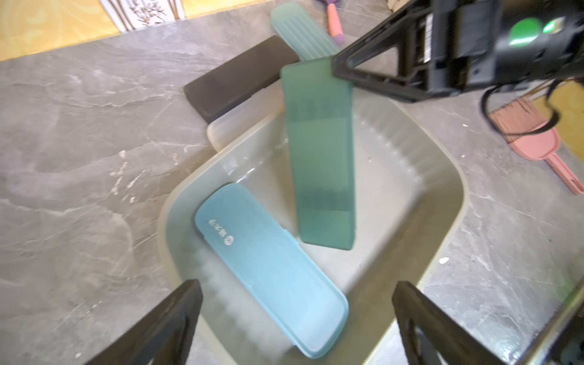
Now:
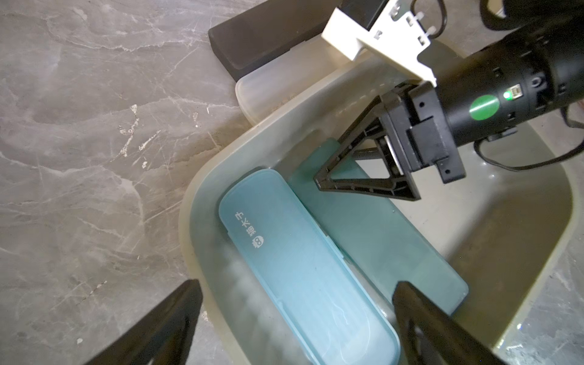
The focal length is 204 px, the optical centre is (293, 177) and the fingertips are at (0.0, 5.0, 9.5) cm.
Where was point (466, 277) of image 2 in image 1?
[396, 260]
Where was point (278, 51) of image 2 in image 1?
[241, 98]
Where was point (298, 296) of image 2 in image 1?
[265, 278]
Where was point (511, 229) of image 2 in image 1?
[427, 220]
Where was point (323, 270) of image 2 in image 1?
[285, 255]
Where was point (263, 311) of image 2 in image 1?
[230, 302]
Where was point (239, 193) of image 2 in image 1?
[211, 204]
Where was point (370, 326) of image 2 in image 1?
[325, 294]
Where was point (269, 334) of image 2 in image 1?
[234, 321]
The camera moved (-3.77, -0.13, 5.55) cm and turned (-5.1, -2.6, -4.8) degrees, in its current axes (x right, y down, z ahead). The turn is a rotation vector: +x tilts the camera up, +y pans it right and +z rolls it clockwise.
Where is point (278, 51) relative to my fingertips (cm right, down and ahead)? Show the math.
Match in image 1: (241, 98)
Lens distortion: small
With the camera's turn undone = (241, 98) rotated by (5.1, 2.6, 4.8) degrees = (257, 73)
Parallax in y = 73 - 51 = 22 px
Pixels from centre = 73 - 177 = -104 px
Depth = (focal length · move down - pixels from centre · move ahead) / parallax = (204 · (-0.13) - (-104) · 5.55) / 22 = (-26.52 - (-577.2)) / 22 = 550.68 / 22 = 25.0 cm
Right of the camera ≈ -1.8 cm
Down from the camera ≈ -14.5 cm
From the fingertips = (right, down, depth) - fingertips = (-1.8, -14.5, 25.0) - (0.0, 5.0, 9.5) = (-1.8, -19.5, 15.5) cm
Between the fingers? no
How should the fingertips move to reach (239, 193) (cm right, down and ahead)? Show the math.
Match in image 1: (211, 204)
Lens distortion: small
With the camera's turn undone = (211, 204) rotated by (5.1, 2.6, 4.8) degrees = (221, 179)
Parallax in x = 221 - 239 = -18 px
Pixels from centre = 221 - 293 = -72 px
Depth = (focal length · move right - pixels from centre · move ahead) / parallax = (204 · (-3.77) - (-72) · 5.55) / (-18) = (-769.08 - (-399.6)) / (-18) = -369.48 / (-18) = 20.5 cm
Right of the camera = (x - centre x) · depth / focal length = (239 - 293) · 20.5 / 204 = -5.4 cm
Down from the camera = (y - centre y) · depth / focal length = (193 - 177) · 20.5 / 204 = 1.6 cm
From the fingertips = (right, down, depth) - fingertips = (-5.4, 1.6, 20.5) - (0.0, 5.0, 9.5) = (-5.4, -3.4, 11.0) cm
Between the fingers? no
